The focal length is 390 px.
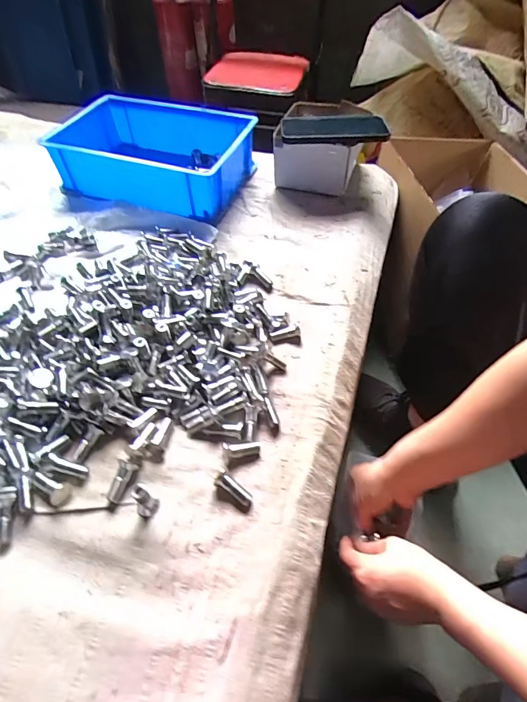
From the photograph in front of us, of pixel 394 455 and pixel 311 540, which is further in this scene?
pixel 394 455

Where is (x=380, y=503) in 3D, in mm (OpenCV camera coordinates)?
(128, 168, 433)

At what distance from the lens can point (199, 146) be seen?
29.11 inches

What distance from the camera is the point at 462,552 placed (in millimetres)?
605

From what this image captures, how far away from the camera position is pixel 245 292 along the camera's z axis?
1.665 feet

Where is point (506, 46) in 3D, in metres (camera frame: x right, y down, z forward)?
(0.727, -0.911, 1.179)

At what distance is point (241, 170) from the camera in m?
0.689

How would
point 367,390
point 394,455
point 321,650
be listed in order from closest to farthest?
1. point 394,455
2. point 321,650
3. point 367,390

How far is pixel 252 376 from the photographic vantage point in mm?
415

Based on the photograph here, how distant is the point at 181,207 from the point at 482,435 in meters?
0.521

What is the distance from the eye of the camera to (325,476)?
1.216 feet

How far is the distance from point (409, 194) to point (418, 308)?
0.362 m

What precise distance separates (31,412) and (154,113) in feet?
1.945

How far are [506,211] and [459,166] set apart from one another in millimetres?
552

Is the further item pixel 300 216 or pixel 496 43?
pixel 496 43

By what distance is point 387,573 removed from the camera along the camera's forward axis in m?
0.372

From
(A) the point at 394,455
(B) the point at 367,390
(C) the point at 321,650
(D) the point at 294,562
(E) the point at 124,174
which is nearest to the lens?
(D) the point at 294,562

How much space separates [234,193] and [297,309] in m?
0.295

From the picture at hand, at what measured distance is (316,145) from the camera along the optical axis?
599 mm

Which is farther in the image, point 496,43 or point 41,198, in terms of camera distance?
point 496,43

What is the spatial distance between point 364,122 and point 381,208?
13.5 centimetres

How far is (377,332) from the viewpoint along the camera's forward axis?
2.559 feet

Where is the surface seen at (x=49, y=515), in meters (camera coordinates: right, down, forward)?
(-0.186, 0.143, 0.342)
